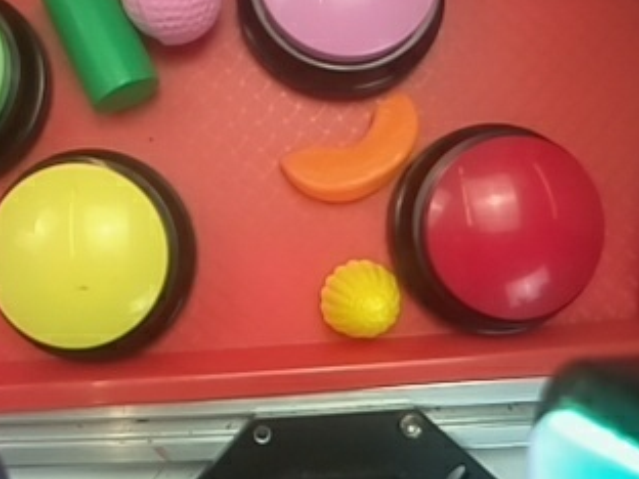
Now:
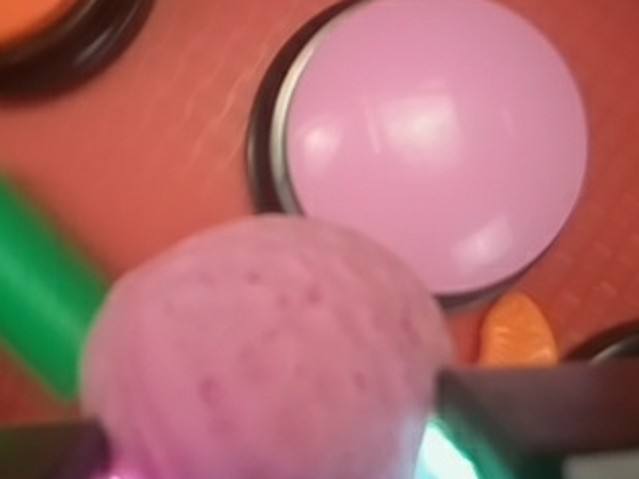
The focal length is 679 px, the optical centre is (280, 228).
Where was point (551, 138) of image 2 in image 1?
out of view
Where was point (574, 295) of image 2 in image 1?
[442, 107]
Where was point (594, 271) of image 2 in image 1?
[458, 93]
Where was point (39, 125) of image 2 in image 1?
out of view
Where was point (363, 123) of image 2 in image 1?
out of view
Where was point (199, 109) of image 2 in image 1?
out of view
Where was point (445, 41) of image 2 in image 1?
out of view
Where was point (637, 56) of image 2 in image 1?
out of view
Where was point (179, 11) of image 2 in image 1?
out of view
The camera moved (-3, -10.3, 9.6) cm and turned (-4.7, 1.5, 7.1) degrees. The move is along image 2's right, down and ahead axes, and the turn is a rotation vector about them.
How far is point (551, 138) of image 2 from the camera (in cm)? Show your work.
In image 1: out of view, so can't triangulate
Estimated depth ≈ 15.7 cm
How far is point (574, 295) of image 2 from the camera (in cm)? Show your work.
In image 1: (442, 107)
Lens distortion: small
With the camera's turn undone = (442, 107) rotated by (4.7, -1.5, -7.1) degrees = (406, 31)
Shift in y = 31 − 295 = -264 px
Pixels from centre = 31 − 228 = -197 px
Depth = (focal length × move down − pixels from centre × move ahead) ÷ shift = (679 × (-10.3) − (-197) × 9.6) ÷ (-264) = (-6993.7 − (-1891.2)) ÷ (-264) = -5102.5 ÷ (-264) = 19.3 cm
